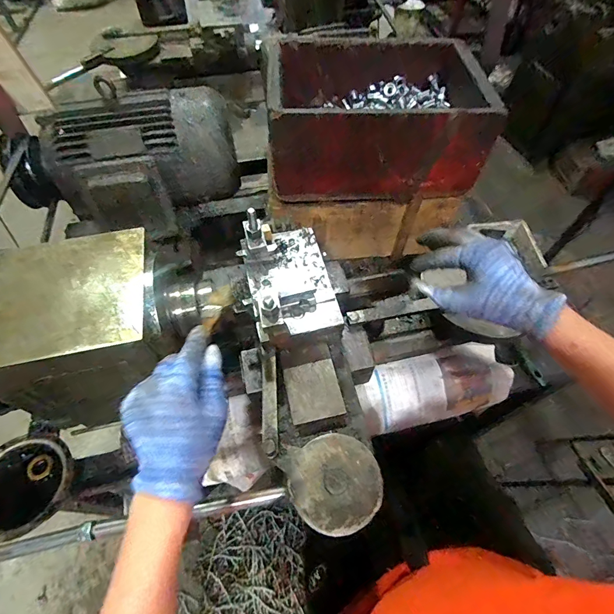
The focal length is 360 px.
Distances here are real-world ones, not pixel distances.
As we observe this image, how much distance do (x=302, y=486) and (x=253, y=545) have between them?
84.5 centimetres

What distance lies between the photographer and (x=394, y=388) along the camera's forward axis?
59.1 centimetres

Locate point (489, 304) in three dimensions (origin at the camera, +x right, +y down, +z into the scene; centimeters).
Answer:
(17.5, -0.3, 34.6)

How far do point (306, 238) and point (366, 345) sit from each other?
0.604ft

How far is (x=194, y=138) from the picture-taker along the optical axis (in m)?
0.598

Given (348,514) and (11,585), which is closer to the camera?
(348,514)

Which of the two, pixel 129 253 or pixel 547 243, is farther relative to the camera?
pixel 547 243

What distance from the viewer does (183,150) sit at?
23.50 inches

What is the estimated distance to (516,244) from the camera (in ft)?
2.587

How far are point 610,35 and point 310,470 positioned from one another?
81.99 inches

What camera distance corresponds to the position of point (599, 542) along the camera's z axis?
43.14 inches

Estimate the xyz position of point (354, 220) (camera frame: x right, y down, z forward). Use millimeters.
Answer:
(90, -164, 681)

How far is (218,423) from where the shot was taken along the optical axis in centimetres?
29.7

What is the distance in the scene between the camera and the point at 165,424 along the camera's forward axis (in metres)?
0.276

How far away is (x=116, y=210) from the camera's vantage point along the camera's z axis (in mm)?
580

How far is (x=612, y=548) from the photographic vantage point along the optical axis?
107.9 centimetres

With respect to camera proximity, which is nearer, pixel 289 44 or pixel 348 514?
pixel 348 514

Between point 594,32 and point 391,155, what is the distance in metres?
1.792

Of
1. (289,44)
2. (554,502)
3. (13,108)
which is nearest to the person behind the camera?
(289,44)

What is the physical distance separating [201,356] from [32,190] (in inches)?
21.70

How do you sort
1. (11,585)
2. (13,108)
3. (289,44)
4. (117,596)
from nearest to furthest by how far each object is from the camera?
(117,596) → (289,44) → (13,108) → (11,585)

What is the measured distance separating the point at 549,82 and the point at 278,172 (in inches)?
83.50

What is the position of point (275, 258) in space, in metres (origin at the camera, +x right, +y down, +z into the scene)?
(-0.046, -0.071, 0.527)
